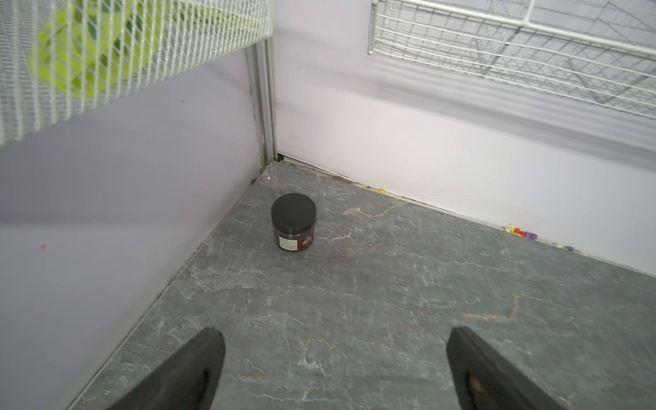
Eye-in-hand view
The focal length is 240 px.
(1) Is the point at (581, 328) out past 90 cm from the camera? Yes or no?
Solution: no
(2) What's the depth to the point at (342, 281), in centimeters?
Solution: approximately 36.0 cm
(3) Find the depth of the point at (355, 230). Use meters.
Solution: approximately 0.426 m
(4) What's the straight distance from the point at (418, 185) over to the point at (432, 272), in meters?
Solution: approximately 0.174 m
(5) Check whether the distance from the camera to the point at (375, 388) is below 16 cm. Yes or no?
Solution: no
